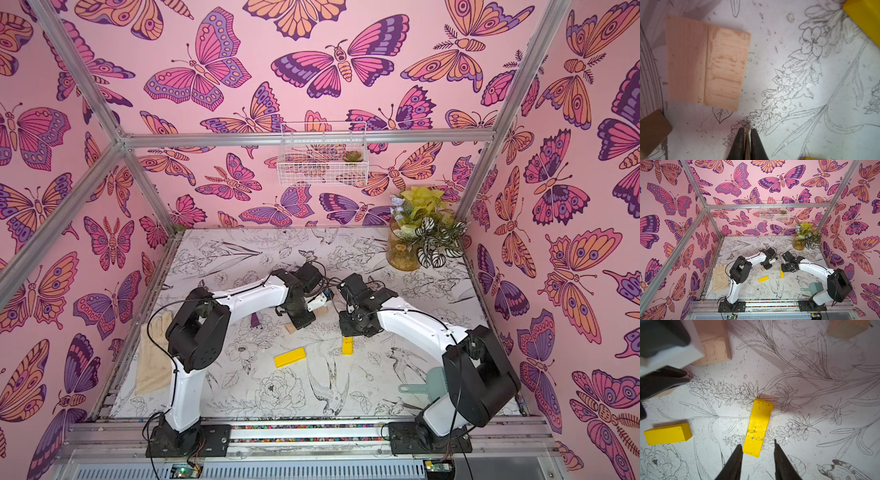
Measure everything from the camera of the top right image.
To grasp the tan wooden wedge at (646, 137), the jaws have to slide left.
